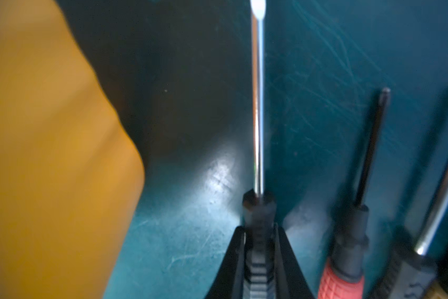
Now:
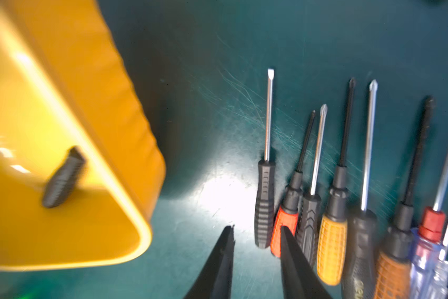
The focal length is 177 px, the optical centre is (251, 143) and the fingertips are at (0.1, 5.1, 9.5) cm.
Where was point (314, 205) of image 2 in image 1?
[427, 278]
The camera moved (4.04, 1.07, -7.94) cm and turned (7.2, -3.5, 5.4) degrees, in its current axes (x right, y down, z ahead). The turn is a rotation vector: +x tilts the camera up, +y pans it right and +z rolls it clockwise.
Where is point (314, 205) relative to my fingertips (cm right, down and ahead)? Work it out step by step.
Match in image 1: (427, 278)
Lens distortion: small
With the camera's turn undone = (427, 278) rotated by (-7.2, 3.5, -5.4) degrees = (488, 307)
Shift in x = 488 - 314 = 174 px
Pixels from centre = 488 - 251 = 237 px
Depth = (focal length * move right - pixels from centre * move ahead) / shift = (177 * 4.04 - 237 * (-7.94)) / 174 = (715.08 - (-1881.78)) / 174 = 2596.86 / 174 = 14.9 cm
Right of the camera ~ 5.3 cm
Down from the camera ~ 4.9 cm
From the fingertips = (right, down, depth) - fingertips = (5.3, 4.9, 14.9) - (0.1, 5.1, 9.5) = (5.2, -0.2, 5.4) cm
Between the fingers? no
